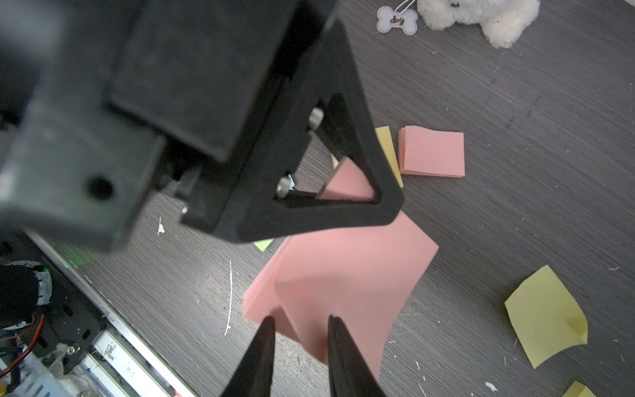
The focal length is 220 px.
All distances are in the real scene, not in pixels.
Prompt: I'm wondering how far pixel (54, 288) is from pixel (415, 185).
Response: About 44.6 cm apart.

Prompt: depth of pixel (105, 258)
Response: 27.3 cm from the camera.

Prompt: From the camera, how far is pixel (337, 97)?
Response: Roughly 6.9 cm from the viewpoint.

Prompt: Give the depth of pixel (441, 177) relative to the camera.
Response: About 27.2 cm.

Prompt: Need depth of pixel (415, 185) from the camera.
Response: The depth is 27.2 cm.

